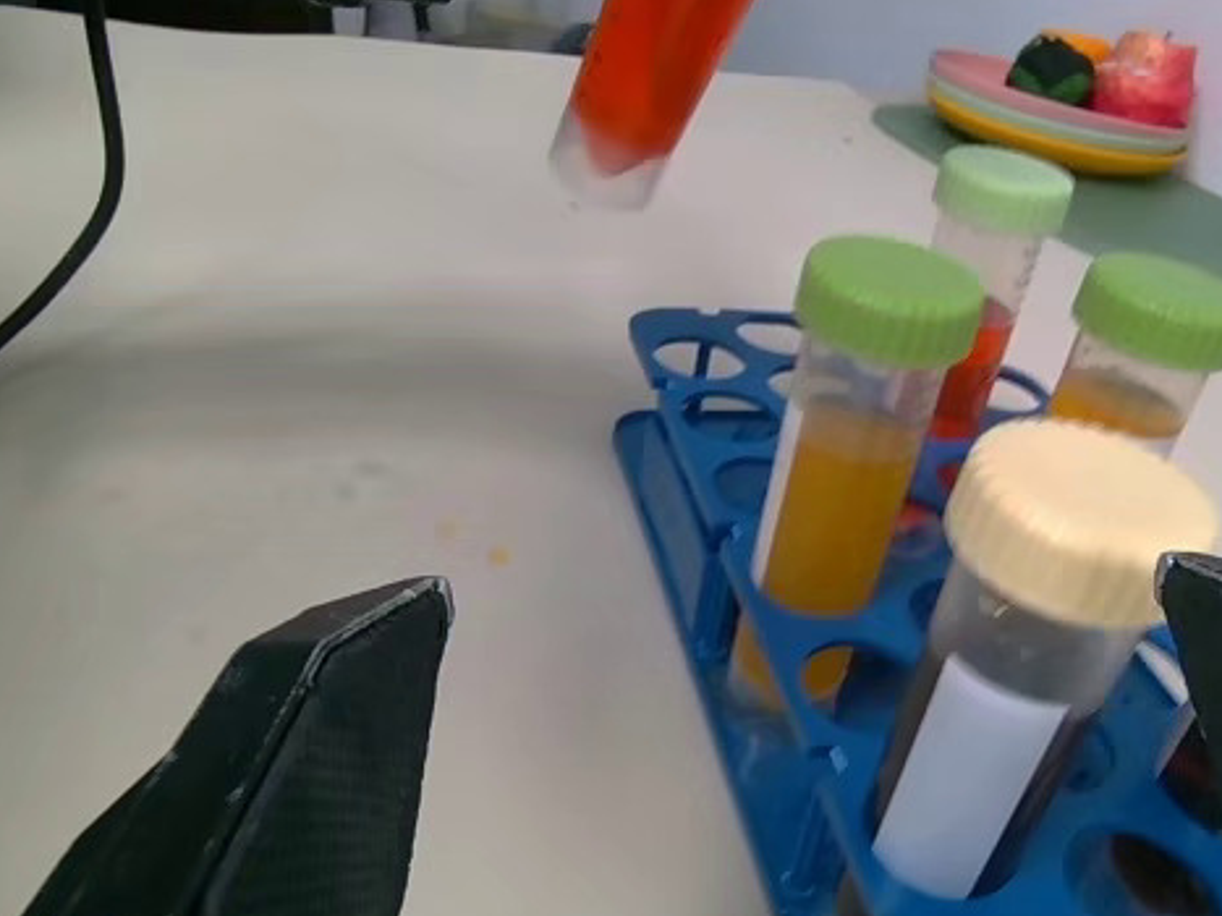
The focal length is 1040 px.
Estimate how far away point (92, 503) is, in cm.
27.8
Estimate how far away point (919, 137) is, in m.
0.756
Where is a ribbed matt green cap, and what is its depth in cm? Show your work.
Pixel: (893, 302)
Edge pixels: (805, 274), (974, 330)
Apparent size = sqrt((974 - 805)**2 + (330 - 274)**2) = 178 px
Physical size ~ 3.2 cm
Distance = focal length * physical size / apparent size = 1040 * 3.2 / 178 = 18.7 cm
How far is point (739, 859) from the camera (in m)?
0.220
